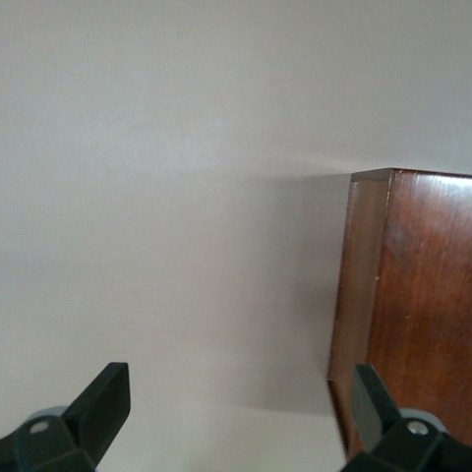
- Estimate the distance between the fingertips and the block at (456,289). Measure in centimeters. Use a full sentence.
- From the fingertips, the distance to the block at (456,289) comes to 31.1 centimeters.
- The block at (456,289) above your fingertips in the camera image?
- Yes.
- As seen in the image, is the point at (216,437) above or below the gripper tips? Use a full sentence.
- In the image, the point at (216,437) is below the gripper tips.
